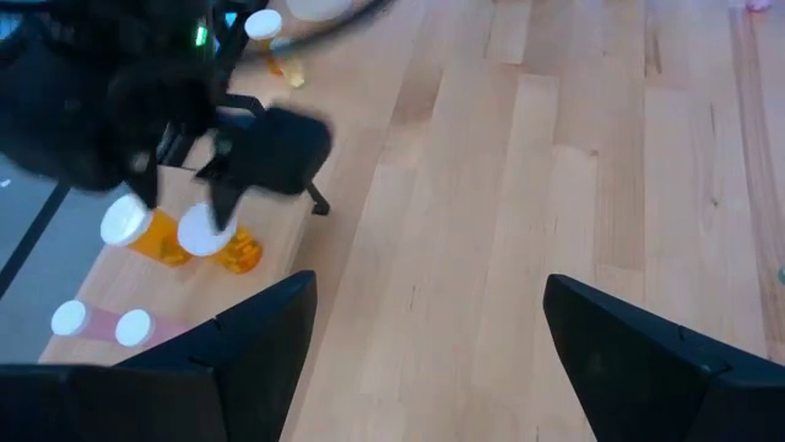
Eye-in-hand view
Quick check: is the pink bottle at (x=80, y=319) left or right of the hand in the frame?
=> left
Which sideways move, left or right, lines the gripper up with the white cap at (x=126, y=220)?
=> left
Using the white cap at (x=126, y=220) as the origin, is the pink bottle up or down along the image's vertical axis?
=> down
